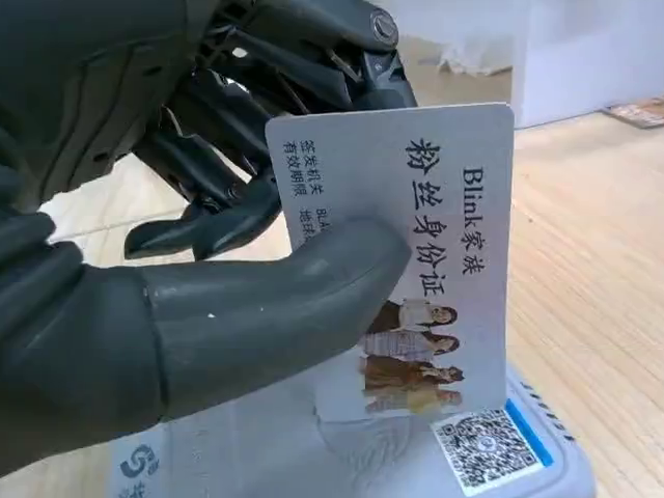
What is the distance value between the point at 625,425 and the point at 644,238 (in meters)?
0.116

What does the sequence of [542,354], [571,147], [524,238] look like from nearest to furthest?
[542,354], [524,238], [571,147]

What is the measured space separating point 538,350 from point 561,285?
0.042m

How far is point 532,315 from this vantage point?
174mm

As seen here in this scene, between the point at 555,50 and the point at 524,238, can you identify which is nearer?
the point at 524,238

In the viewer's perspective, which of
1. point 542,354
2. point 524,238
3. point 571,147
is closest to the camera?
point 542,354

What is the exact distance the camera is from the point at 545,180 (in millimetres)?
272

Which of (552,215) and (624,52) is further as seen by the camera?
(624,52)

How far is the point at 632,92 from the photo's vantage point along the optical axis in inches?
14.28

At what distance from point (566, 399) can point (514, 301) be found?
2.00 inches

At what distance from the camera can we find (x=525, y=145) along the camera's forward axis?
12.73 inches

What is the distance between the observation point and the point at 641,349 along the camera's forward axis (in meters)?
0.153

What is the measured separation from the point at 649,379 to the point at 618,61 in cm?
31.0

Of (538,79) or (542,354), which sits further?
(538,79)

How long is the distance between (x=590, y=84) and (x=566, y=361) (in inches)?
11.51

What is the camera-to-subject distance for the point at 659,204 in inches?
9.00

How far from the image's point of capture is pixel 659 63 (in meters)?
0.356

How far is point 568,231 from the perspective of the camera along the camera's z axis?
0.731ft

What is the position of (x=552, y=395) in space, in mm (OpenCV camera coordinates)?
(73, 48, 143)

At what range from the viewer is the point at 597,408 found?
0.136 metres

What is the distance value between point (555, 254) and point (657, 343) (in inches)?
2.50

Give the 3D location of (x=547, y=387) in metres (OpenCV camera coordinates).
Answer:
(0.072, 0.047, 0.146)

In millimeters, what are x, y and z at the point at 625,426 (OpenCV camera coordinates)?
(89, 54, 130)
